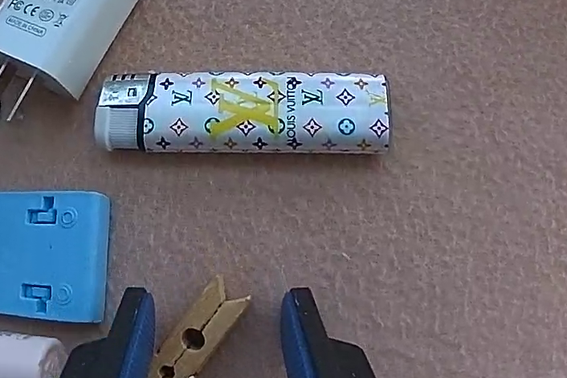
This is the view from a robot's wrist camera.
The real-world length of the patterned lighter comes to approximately 8.1 cm.
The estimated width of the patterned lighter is 2.2 cm.
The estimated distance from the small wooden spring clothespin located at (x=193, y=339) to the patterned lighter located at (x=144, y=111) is 6.3 cm.
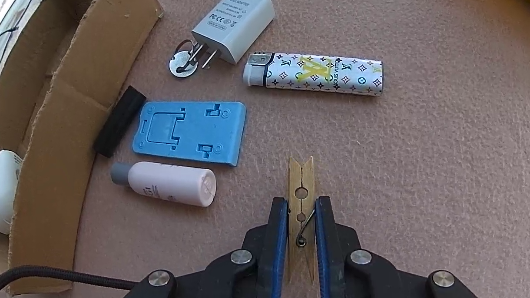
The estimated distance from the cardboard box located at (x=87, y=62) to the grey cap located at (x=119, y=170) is 7.5 cm.
